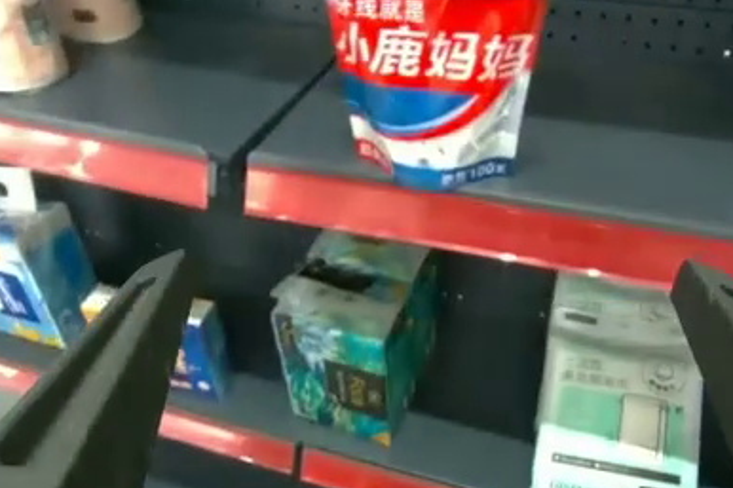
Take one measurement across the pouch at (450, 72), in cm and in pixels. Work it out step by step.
True size ≈ 12.8 cm
Edge pixels: (342, 72), (530, 72)
Apparent size = 530 − 342 = 188 px
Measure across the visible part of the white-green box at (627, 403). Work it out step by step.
True size ≈ 17.6 cm
Edge pixels: (539, 393), (701, 413)
Apparent size = √((701 − 539)² + (413 − 393)²) = 163 px
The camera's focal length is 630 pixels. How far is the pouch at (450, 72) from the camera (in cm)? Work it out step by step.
Distance = focal length × true size / apparent size = 630 × 12.8 / 188 = 42.9 cm
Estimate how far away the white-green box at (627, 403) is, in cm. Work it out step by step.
Distance = focal length × true size / apparent size = 630 × 17.6 / 163 = 68.0 cm
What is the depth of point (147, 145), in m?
0.49
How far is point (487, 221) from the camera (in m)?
0.45
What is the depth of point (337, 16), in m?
0.41
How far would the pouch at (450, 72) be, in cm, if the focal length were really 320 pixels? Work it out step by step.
Distance = focal length × true size / apparent size = 320 × 12.8 / 188 = 21.8 cm
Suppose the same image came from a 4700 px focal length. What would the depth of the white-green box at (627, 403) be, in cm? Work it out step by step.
Distance = focal length × true size / apparent size = 4700 × 17.6 / 163 = 507.5 cm
